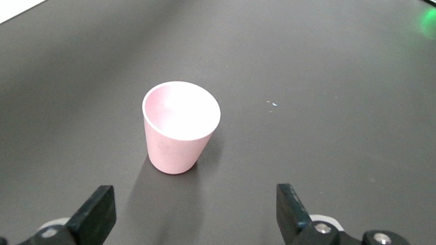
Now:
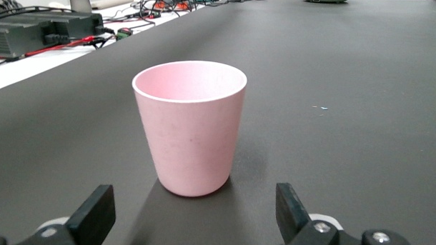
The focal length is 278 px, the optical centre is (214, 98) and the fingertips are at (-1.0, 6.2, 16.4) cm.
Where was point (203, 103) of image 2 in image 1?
[189, 141]
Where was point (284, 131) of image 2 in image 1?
[240, 124]
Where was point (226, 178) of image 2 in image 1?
[194, 163]
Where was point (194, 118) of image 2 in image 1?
[183, 145]
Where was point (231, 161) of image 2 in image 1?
[199, 155]
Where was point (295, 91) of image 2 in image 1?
[258, 80]
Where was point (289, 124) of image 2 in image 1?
[245, 117]
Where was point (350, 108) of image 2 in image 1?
[293, 108]
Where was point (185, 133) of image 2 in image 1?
[175, 150]
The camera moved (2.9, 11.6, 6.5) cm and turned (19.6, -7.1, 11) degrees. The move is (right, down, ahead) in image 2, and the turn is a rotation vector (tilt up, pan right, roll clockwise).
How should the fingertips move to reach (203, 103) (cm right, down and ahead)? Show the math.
Same point in image 1: (189, 141)
Lens distortion: small
Without the rotation = (189, 141) rotated by (-19.6, 7.1, -11) degrees = (242, 249)
Parallax in y = 249 − 103 = 146 px
Pixels from centre = 249 − 98 = 151 px
Depth = (focal length × move down − pixels from centre × move ahead) / parallax = (278 × 11.6 − 151 × 6.5) / 146 = (3224.8 − 981.5) / 146 = 2243.3 / 146 = 15.4 cm
Right of the camera = (x − centre x) × depth / focal length = (203 − 214) × 15.4 / 278 = -0.6 cm
Down from the camera = (y − centre y) × depth / focal length = (103 − 98) × 15.4 / 278 = 0.3 cm
From the fingertips = (right, down, depth) − fingertips = (-0.6, 0.3, 15.4) − (-1.0, 6.2, 16.4) = (0.4, -5.9, -1.0) cm
If I closed now, would that point be between the fingertips? no
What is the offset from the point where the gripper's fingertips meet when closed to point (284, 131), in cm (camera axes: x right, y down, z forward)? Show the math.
Same point in image 1: (240, 124)
Lens distortion: small
Without the rotation = (240, 124) rotated by (-19.6, 7.1, -11) degrees = (295, 219)
Parallax in y = 219 − 131 = 88 px
Pixels from centre = 219 − 98 = 121 px
Depth = (focal length × move down − pixels from centre × move ahead) / parallax = (278 × 11.6 − 121 × 6.5) / 88 = (3224.8 − 786.5) / 88 = 2438.3 / 88 = 27.7 cm
Right of the camera = (x − centre x) × depth / focal length = (284 − 214) × 27.7 / 278 = 7.0 cm
Down from the camera = (y − centre y) × depth / focal length = (131 − 98) × 27.7 / 278 = 3.3 cm
From the fingertips = (right, down, depth) − fingertips = (7.0, 3.3, 27.7) − (-1.0, 6.2, 16.4) = (8.0, -2.9, 11.3) cm
If I closed now, would that point be between the fingertips? no
